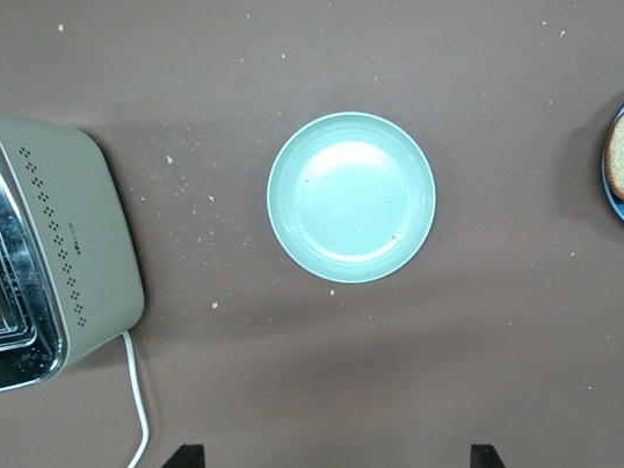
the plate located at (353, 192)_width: 7.9 in
